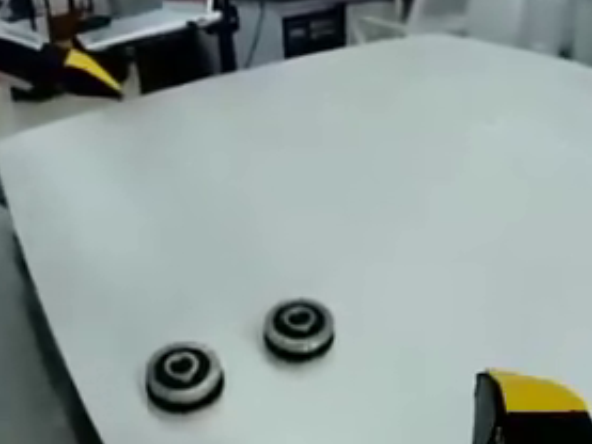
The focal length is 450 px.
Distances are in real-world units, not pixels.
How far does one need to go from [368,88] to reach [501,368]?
1.842 ft

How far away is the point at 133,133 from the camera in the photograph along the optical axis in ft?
1.887

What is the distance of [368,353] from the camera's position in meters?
0.271

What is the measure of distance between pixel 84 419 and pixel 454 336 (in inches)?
9.22

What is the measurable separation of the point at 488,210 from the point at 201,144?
337 millimetres

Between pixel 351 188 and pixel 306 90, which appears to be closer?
pixel 351 188

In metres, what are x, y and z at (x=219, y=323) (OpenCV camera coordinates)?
(-0.049, 0.068, 0.293)

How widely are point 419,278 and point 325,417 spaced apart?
13.6 cm

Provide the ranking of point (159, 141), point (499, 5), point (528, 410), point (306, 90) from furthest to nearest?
point (499, 5) → point (306, 90) → point (159, 141) → point (528, 410)

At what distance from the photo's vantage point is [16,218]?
0.393 metres

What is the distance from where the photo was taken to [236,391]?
246 mm

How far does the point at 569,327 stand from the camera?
27.3 centimetres

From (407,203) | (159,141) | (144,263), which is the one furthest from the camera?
(159,141)

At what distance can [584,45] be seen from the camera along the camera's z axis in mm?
1833

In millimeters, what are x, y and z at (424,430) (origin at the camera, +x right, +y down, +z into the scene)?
(72, 114, 222)

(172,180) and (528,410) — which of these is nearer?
(528,410)

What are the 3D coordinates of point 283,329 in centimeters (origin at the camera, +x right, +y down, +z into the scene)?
(-0.6, 6.4, 26.3)

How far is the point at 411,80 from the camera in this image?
76.7 centimetres

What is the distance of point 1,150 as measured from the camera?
542 millimetres

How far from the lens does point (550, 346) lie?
262 mm

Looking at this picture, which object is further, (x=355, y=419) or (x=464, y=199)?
(x=464, y=199)

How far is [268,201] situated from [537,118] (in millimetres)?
448

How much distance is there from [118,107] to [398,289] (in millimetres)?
559
